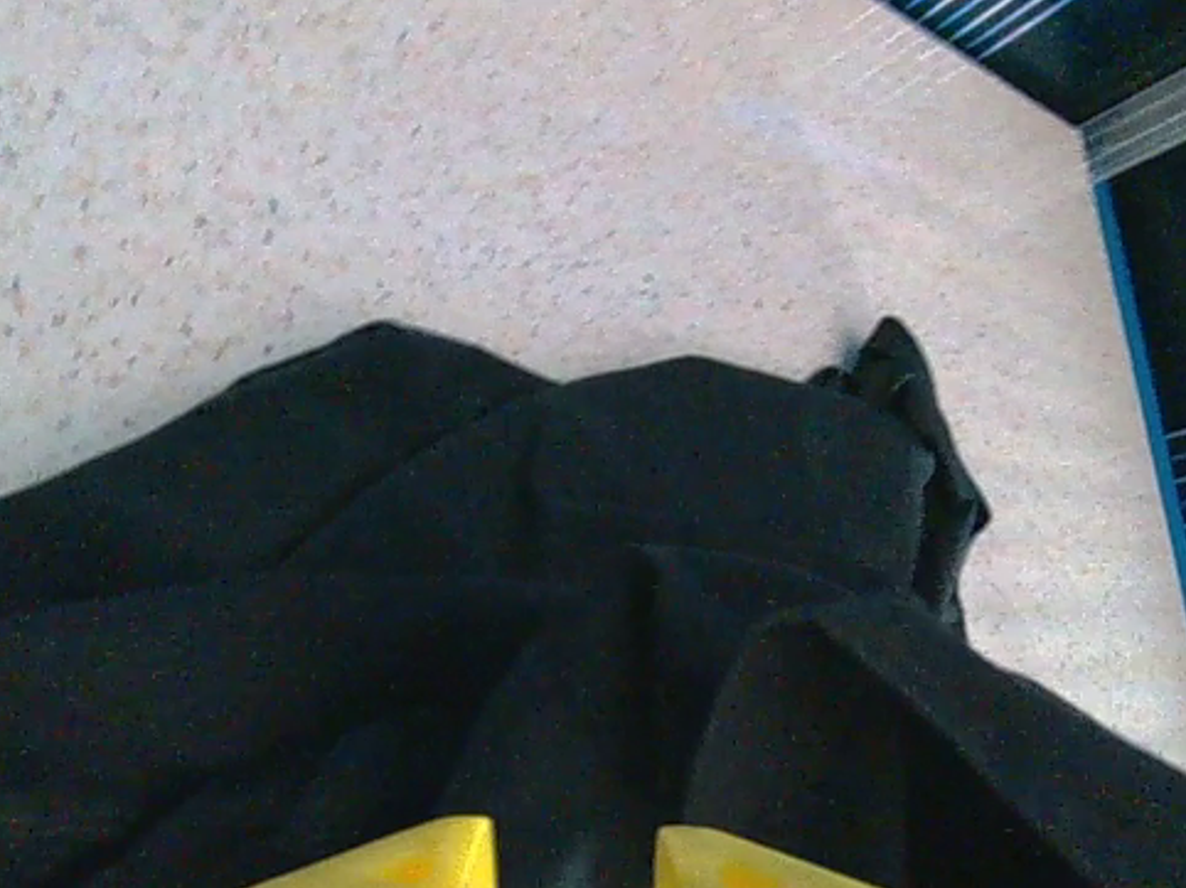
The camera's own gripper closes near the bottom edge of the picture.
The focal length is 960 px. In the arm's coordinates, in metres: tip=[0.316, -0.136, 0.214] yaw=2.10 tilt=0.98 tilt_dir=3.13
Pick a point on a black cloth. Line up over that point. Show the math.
Black cloth: at (409, 584)
Spot straight below the gripper: (135, 849)
Offset right in the picture ≈ 0.063 m
Offset up in the picture ≈ 0.073 m
Picture right, in the arm's axes = (cos(yaw), sin(yaw)) = (cos(2.10), sin(2.10)) = (-0.505, 0.863)
Picture up, in the arm's axes = (-sin(yaw), cos(yaw)) = (-0.863, -0.505)
Move = offset right × picture right + offset up × picture up = 0.063 × (-0.505, 0.863) + 0.073 × (-0.863, -0.505) = (-0.095, 0.018) m
Goal = tip + move = (0.316, -0.136) + (-0.095, 0.018) = (0.221, -0.118) m
Distance to move = √((-0.095)² + 0.018²) = 0.097 m
Lined up before the move (within 0.02 m)? 0.097 ≥ 0.02, so no
